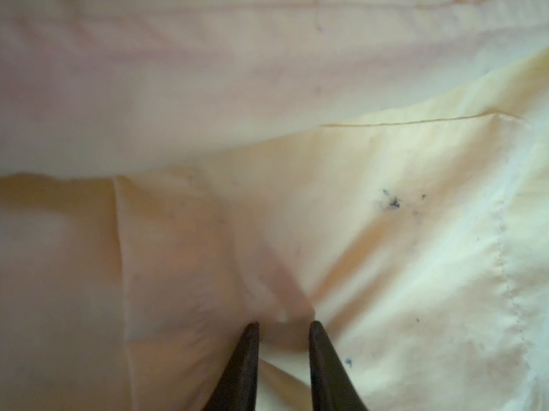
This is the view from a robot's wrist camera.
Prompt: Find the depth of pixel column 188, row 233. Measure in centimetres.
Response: 9.3 cm.

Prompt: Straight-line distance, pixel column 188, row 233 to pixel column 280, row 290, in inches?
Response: 1.7 in.

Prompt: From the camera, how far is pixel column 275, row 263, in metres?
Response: 0.097 m.

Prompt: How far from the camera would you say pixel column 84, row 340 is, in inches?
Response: 3.4 in.

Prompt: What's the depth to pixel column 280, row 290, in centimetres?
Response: 9.7 cm.

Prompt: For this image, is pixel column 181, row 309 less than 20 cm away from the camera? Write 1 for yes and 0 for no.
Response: 1

